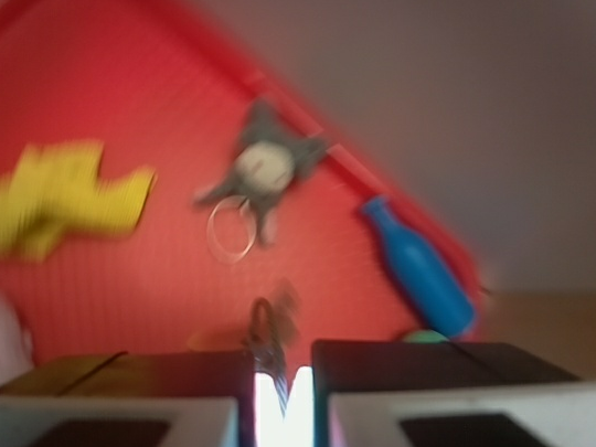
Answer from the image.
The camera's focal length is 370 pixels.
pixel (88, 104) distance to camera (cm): 23.2
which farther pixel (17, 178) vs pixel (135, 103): pixel (135, 103)
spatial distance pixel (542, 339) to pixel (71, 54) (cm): 35.9
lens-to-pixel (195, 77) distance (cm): 25.4
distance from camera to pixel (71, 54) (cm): 23.4
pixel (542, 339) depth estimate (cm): 22.2
